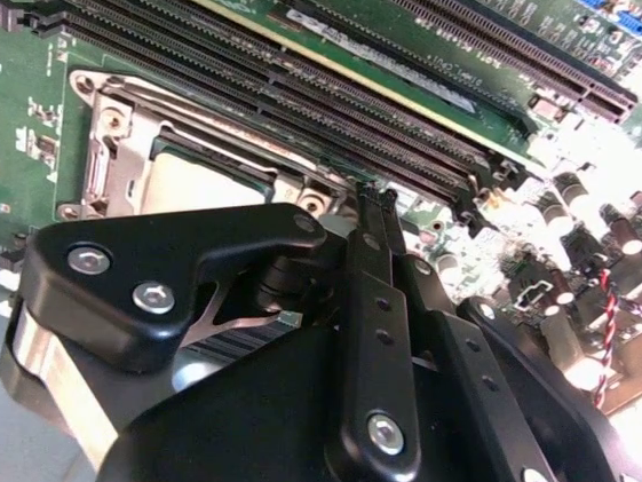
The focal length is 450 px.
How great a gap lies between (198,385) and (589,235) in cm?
14.4

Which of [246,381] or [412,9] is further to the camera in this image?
[412,9]

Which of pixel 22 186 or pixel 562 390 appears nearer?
pixel 562 390

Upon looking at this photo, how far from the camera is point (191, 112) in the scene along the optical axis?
143mm

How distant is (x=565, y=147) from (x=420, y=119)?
1.89 inches

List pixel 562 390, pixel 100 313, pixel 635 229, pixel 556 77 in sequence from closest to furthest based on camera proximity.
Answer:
pixel 100 313
pixel 562 390
pixel 556 77
pixel 635 229

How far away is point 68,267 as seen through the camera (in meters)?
0.07

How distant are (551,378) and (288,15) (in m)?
0.10

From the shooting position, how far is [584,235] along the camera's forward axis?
15.5 centimetres

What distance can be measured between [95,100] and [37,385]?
94mm

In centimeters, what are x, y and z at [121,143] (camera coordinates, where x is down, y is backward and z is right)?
(-3.1, -14.7, -6.4)

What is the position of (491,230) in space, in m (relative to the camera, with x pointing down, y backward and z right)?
(-0.003, -0.137, 0.052)

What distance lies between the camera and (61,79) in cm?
14.3

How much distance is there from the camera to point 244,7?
0.10 metres

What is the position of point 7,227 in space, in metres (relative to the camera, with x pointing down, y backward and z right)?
(-0.006, -0.185, -0.127)

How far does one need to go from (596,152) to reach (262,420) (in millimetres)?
132

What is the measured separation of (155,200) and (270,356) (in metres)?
0.10

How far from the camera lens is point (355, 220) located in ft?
0.47

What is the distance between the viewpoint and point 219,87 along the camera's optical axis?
0.439ft

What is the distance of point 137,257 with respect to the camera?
80mm

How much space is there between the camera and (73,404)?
70mm

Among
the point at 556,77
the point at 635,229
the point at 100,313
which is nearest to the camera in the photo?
the point at 100,313
